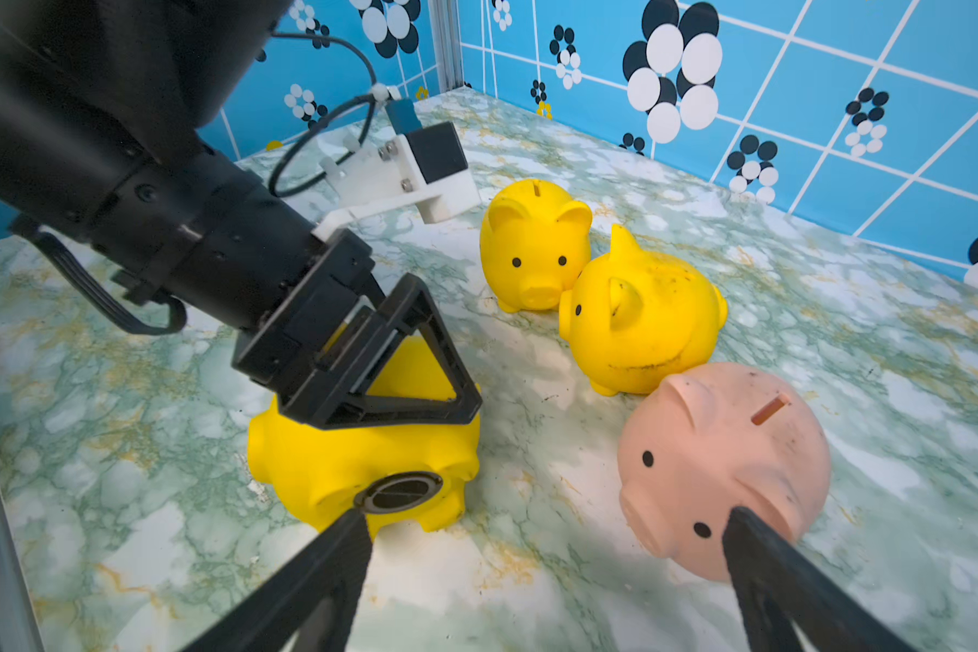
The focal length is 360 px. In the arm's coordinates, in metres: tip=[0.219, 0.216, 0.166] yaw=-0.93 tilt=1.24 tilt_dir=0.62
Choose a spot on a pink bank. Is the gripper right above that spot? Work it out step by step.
Pink bank: pixel (724, 452)
Spot straight below the gripper: (520, 621)
Error right in the picture: about 0.091 m
Error up in the picture: about 0.050 m
Picture right, in the arm's axes = (cos(yaw), sin(yaw)) = (cos(-0.93), sin(-0.93)) = (0.598, -0.802)
Picture up, in the arm's axes = (-sin(yaw), cos(yaw)) = (0.802, 0.598)
Move = error right * picture right + error up * picture up = 0.091 * (0.598, -0.802) + 0.050 * (0.802, 0.598) = (0.095, -0.043) m
Target = tip + move = (0.219, 0.216) + (0.095, -0.043) = (0.314, 0.173) m
Length of the move = sqrt(0.095^2 + (-0.043)^2) = 0.104 m
Lined up (within 0.02 m)? 0.104 >= 0.02, so no
